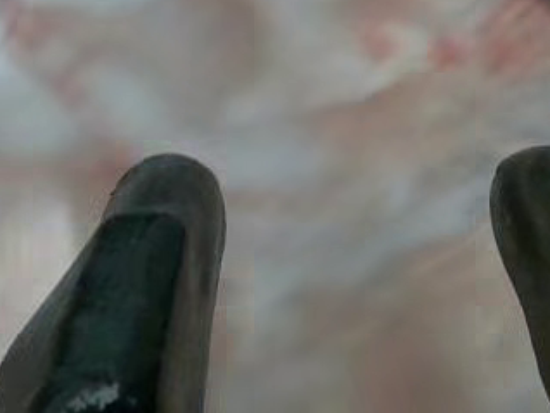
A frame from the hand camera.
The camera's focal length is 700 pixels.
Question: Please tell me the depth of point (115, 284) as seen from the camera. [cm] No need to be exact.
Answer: 6 cm

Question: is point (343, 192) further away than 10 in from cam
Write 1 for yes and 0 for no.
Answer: 0

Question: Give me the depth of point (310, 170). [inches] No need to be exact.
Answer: 7 in

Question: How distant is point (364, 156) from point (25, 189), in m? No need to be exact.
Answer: 0.08 m

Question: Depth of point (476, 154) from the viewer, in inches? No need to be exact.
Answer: 8 in

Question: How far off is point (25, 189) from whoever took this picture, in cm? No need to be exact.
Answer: 15 cm

